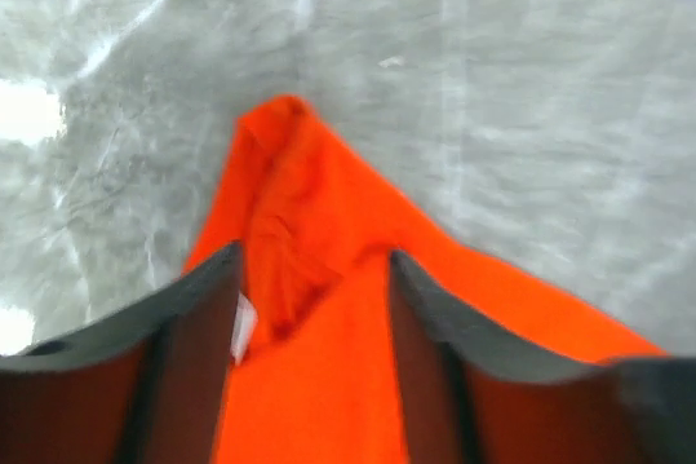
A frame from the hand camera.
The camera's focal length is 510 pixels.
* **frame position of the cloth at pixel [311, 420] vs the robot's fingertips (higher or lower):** lower
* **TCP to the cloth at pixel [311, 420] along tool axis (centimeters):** 0.8
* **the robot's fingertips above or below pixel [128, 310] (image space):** above
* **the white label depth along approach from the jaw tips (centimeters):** 3.8
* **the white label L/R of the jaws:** left
